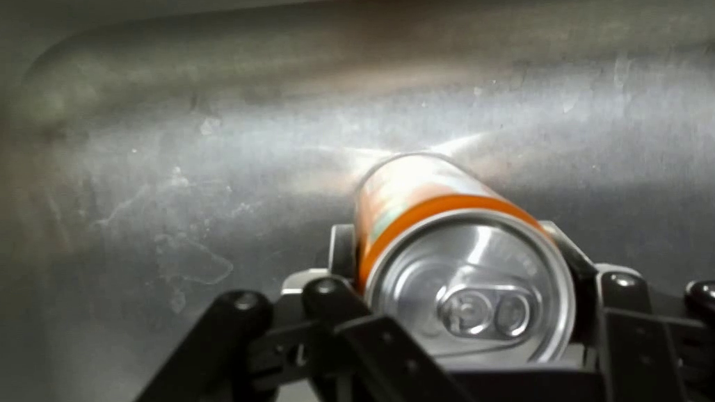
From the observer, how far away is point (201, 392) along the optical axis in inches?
3.48

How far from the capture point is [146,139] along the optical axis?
0.714ft

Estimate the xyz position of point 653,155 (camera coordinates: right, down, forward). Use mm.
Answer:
(129, -20, 226)

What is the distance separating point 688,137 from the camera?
225 millimetres

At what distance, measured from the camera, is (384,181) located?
19.2cm

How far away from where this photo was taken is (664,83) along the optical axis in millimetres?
220

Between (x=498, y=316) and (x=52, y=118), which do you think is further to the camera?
(x=52, y=118)

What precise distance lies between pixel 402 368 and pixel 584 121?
0.568 feet

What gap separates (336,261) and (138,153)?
0.12 meters

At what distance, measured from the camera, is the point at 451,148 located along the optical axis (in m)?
0.22

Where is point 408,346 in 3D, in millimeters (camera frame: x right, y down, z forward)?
(9, 27, 95)

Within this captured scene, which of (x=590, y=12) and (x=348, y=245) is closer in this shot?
(x=348, y=245)

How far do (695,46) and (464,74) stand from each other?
9.7 centimetres

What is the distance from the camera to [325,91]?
0.714ft

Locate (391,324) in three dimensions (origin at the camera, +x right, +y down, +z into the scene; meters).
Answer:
(0.007, 0.025, 0.101)

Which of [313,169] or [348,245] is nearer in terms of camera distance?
[348,245]

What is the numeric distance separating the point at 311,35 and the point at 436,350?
136 millimetres

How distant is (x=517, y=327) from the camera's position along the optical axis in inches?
5.50

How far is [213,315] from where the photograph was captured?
0.365ft

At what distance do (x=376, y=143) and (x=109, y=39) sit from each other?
0.11 m
